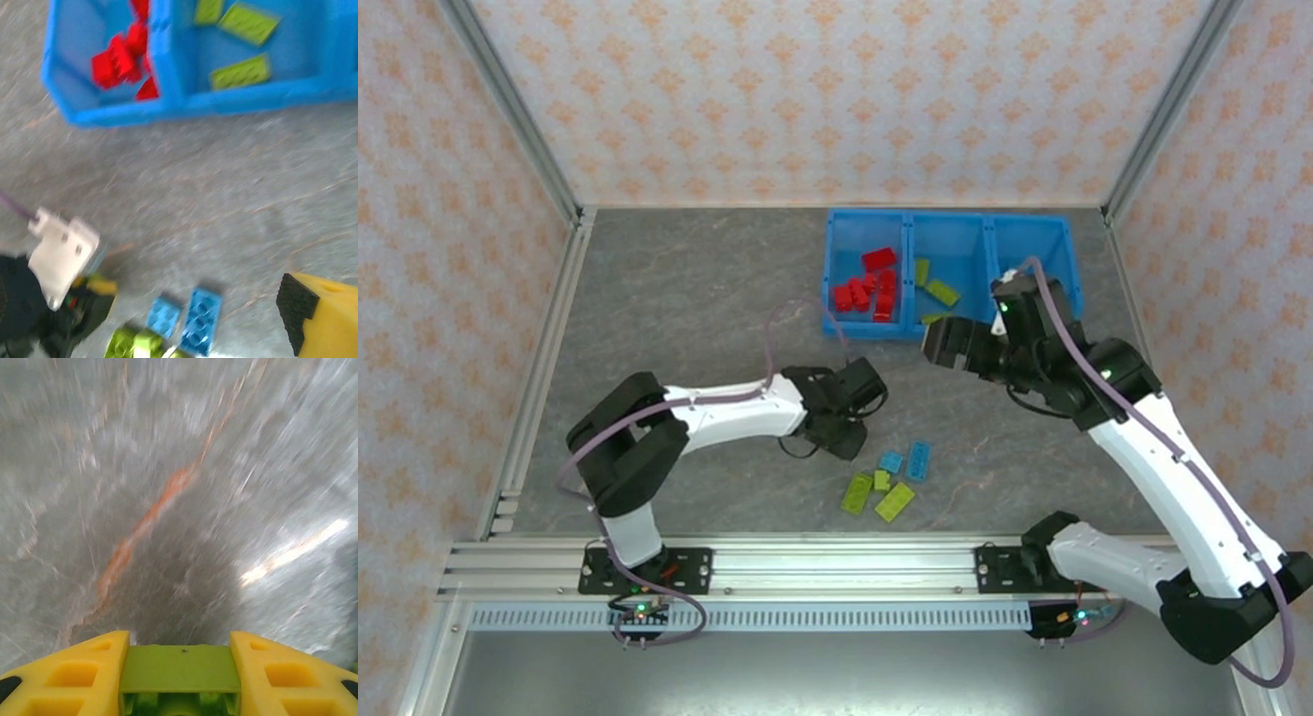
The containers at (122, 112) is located 28.9 centimetres from the end effector's fingertips.
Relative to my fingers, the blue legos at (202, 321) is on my right.
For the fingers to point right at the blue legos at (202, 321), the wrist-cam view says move down.
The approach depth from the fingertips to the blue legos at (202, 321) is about 14.3 centimetres.
